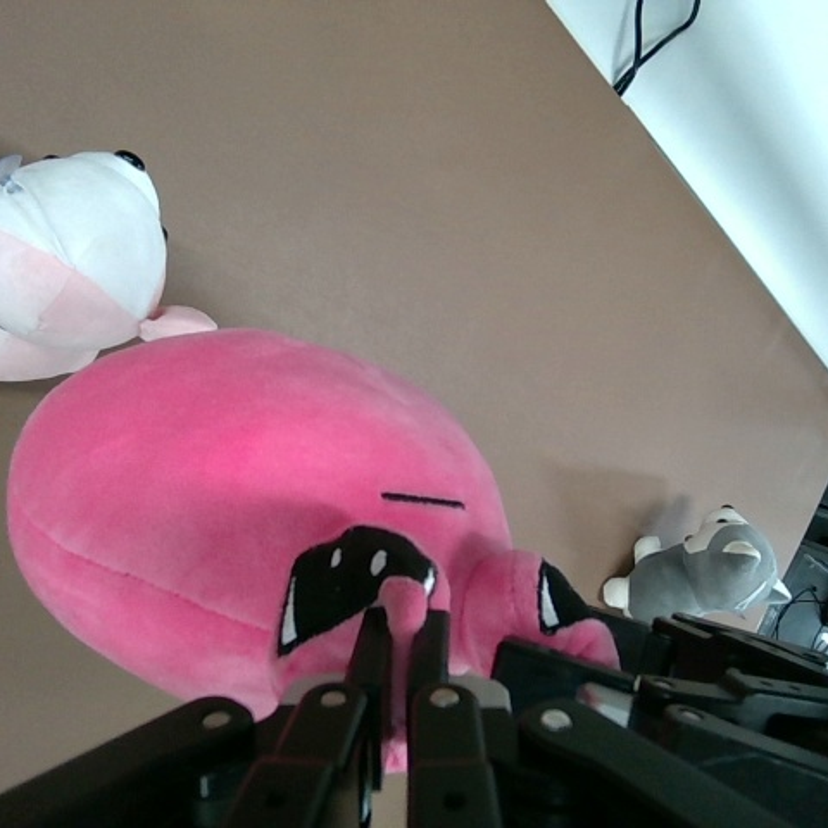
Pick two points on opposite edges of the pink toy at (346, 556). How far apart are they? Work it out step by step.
Physical size ~ 18.6 cm
Opposite edges: (18, 442), (614, 649)
Apparent size = sqrt((614 - 18)**2 + (649 - 442)**2) = 631 px
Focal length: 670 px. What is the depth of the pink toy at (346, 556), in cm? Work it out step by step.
Distance = focal length * physical size / apparent size = 670 * 18.6 / 631 = 19.7 cm
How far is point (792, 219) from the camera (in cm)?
91.8
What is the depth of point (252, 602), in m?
0.177
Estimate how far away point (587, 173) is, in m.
0.701
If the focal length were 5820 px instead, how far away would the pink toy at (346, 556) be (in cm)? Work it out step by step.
Distance = focal length * physical size / apparent size = 5820 * 18.6 / 631 = 171.6 cm
